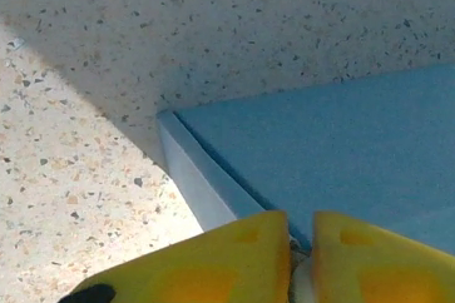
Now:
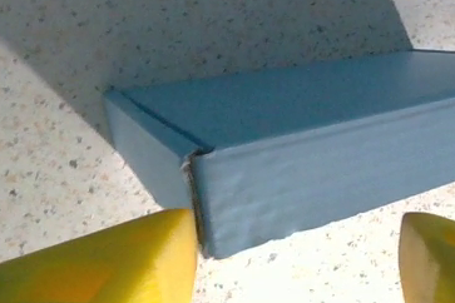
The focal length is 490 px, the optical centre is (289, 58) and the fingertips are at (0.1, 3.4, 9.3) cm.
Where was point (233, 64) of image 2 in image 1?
[311, 66]
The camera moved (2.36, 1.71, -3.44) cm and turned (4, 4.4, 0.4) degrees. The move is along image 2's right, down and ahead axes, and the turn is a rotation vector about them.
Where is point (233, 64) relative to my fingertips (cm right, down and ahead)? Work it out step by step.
Same point in image 1: (311, 66)
Lens distortion: small
With the camera's turn undone = (311, 66) rotated by (-4, -4.4, -0.4) degrees = (274, 100)
Parallax in x = 274 − 233 = 41 px
Pixels from centre = 274 − 289 = -15 px
Depth = (focal length × move right − pixels from centre × move ahead) ÷ parallax = (490 × 2.36 − (-15) × (-3.44)) ÷ 41 = (1156.4 − 51.6) ÷ 41 = 1104.8 ÷ 41 = 26.9 cm
Right of the camera = (x − centre x) × depth ÷ focal length = (233 − 289) × 26.9 ÷ 490 = -3.1 cm
Down from the camera = (y − centre y) × depth ÷ focal length = (64 − 58) × 26.9 ÷ 490 = 0.3 cm
From the fingertips = (right, down, depth) − fingertips = (-3.1, 0.3, 26.9) − (0.1, 3.4, 9.3) = (-3.2, -3.1, 17.6) cm
Between the fingers? no
